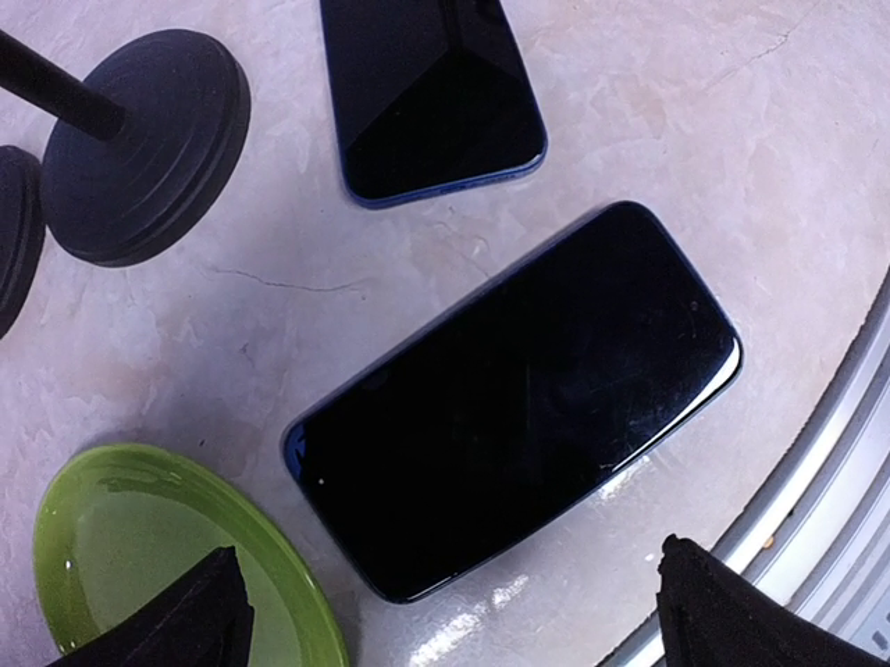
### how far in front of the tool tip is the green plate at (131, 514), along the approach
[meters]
That'd be 0.047 m.

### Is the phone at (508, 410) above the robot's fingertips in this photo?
Yep.

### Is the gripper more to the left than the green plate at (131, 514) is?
nope

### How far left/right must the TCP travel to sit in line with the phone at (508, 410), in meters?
Probably 0.018 m to the right.

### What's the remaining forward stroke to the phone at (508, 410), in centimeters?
6.1 cm forward.

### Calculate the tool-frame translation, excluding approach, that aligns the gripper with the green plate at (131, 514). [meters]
Move the gripper 0.124 m to the left and 0.045 m down.

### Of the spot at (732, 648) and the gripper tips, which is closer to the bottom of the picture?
The spot at (732, 648) is closer to the bottom edge than the gripper tips.

